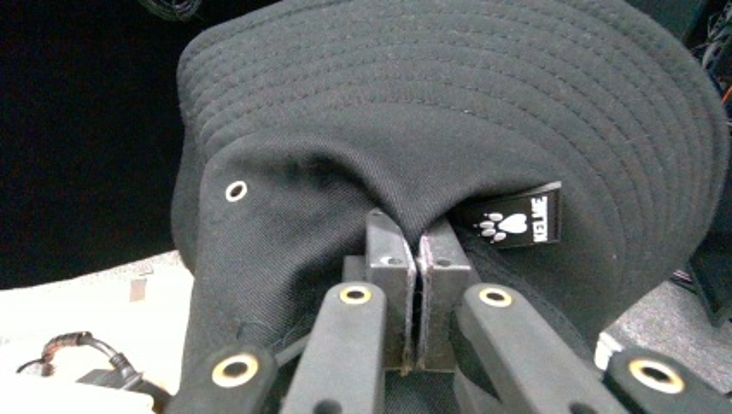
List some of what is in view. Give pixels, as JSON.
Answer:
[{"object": "small paw-print label", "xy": [517, 223]}, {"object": "hat", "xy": [449, 112]}]

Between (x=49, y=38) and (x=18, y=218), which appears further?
(x=18, y=218)

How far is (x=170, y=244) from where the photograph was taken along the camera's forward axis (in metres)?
1.198

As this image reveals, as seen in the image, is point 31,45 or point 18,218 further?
point 18,218

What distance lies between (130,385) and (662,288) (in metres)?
1.775

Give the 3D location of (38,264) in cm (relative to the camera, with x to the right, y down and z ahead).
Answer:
(-92.0, 16.4, 104.9)

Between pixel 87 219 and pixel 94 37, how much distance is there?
0.500m

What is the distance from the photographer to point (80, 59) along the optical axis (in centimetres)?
82.6

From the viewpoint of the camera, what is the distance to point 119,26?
823mm

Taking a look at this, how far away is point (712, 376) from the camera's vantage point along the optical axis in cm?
116.6

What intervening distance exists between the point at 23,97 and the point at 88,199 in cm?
28.8

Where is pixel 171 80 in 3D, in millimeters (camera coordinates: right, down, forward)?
(-485, -317, 935)

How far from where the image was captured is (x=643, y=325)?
130.5 centimetres

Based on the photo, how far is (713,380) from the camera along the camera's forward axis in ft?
3.804

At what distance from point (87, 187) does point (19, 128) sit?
0.193 metres

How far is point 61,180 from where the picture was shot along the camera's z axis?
95.0 cm

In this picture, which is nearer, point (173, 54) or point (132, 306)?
point (132, 306)

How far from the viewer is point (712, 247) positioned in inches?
51.37
